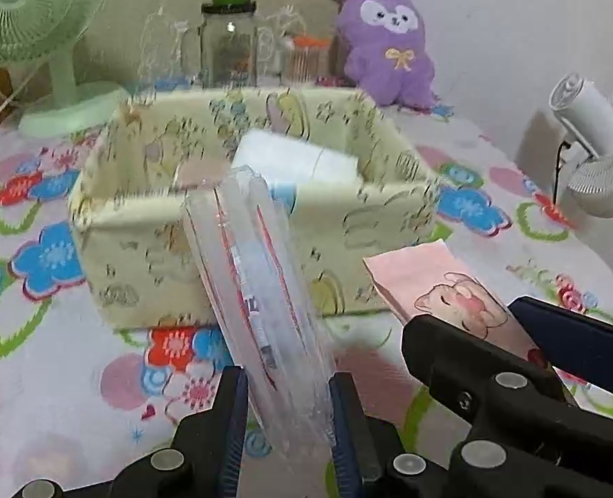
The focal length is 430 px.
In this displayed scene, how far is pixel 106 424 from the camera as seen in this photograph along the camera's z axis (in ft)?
0.651

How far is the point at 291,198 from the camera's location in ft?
0.658

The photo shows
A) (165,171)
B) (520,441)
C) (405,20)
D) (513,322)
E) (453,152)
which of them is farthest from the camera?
(405,20)

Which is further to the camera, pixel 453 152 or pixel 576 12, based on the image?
pixel 576 12

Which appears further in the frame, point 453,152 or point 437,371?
point 453,152

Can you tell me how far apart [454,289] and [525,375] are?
0.188ft

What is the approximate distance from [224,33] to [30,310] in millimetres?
401

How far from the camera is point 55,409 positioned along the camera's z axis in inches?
7.86

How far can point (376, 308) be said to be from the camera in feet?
0.879

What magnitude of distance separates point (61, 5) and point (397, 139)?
1.265 ft

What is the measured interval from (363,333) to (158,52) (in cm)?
56.9

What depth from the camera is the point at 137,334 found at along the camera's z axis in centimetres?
24.8

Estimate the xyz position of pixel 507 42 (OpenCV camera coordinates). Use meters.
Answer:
(0.390, -0.401, 0.686)

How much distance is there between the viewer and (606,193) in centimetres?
63.5

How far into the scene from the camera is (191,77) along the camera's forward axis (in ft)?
2.083

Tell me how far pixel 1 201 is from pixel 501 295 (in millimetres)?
472

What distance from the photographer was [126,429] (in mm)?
198

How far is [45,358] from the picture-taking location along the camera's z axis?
225 millimetres

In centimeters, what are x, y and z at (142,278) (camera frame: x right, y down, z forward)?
(-8.6, 1.5, 21.3)

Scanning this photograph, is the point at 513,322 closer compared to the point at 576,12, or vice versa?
the point at 513,322

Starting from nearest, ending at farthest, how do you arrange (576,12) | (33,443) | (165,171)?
(33,443), (165,171), (576,12)

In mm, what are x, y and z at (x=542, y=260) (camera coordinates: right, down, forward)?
(208, 8, 335)

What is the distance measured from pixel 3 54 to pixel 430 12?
2.132 ft
